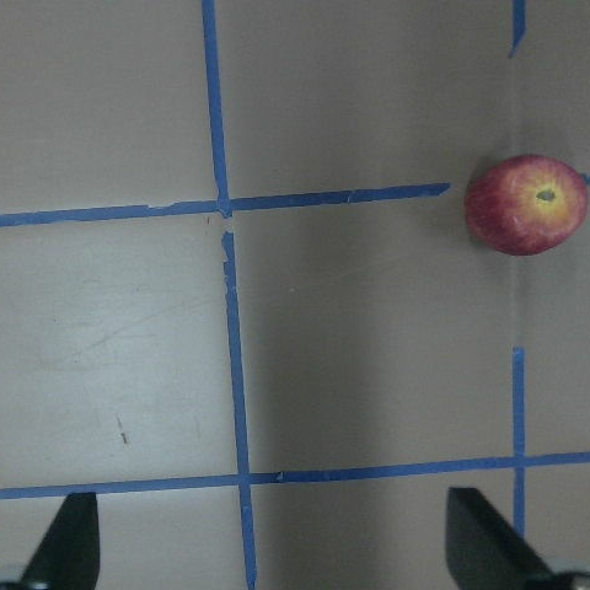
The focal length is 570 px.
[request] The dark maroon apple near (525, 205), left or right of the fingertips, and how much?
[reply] 7.9 in to the right
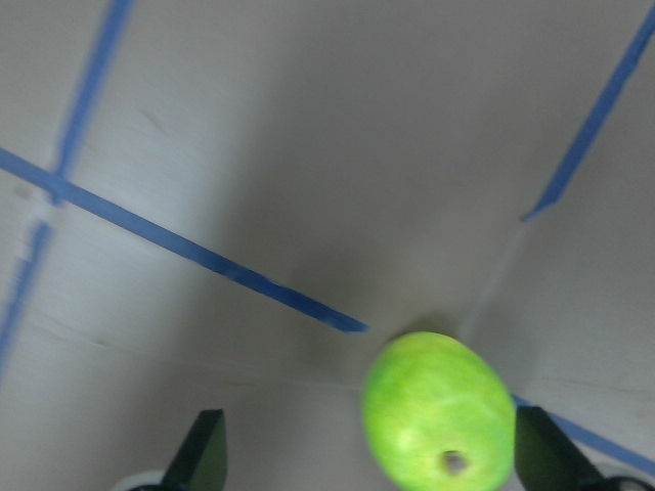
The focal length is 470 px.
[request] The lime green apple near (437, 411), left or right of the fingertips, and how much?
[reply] 1.5 in to the right
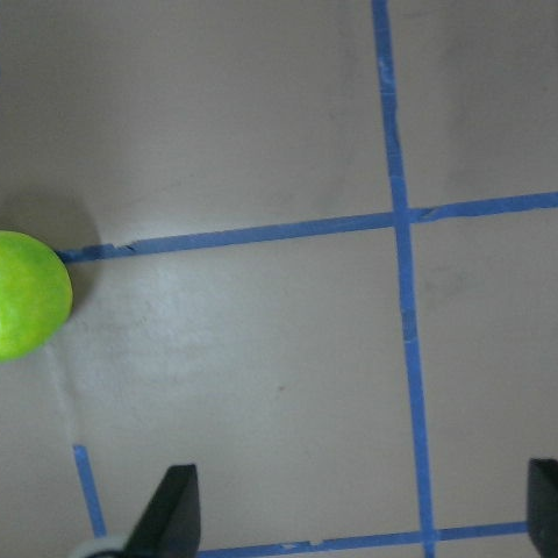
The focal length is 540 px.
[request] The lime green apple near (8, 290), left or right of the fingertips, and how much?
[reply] 7.5 in to the left
